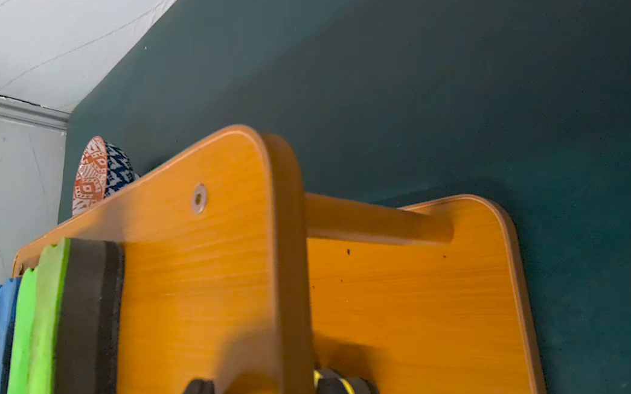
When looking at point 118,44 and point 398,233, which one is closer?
point 398,233

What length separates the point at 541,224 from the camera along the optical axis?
0.638 ft

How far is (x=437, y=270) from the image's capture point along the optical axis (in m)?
0.210

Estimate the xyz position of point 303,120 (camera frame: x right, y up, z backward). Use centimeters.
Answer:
(-1.1, 5.3, -29.9)

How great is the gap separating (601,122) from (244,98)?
24.8 centimetres

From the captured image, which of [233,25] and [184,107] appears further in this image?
[184,107]

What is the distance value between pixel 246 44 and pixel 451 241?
250 mm

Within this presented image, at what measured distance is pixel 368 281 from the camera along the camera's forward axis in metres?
0.233

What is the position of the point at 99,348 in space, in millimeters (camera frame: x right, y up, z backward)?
(-71, -46, -125)

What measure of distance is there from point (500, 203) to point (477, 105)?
0.156ft

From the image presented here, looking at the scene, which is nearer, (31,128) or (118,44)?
(118,44)

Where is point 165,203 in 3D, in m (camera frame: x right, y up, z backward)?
(-0.046, -0.002, -0.119)

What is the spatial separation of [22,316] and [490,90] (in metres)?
0.236

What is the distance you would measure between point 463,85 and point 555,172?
0.060 m

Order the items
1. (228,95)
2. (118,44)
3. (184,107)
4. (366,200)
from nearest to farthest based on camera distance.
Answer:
1. (366,200)
2. (228,95)
3. (184,107)
4. (118,44)

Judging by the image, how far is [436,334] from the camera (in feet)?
0.677

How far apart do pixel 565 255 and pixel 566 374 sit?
1.71 inches

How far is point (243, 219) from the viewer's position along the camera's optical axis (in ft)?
0.300

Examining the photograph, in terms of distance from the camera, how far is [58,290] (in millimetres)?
121

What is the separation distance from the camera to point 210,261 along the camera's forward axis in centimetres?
9.8

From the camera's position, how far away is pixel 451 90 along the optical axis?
0.752 ft

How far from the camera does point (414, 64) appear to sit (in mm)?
247

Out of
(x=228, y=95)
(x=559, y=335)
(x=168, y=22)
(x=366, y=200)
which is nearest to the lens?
(x=559, y=335)
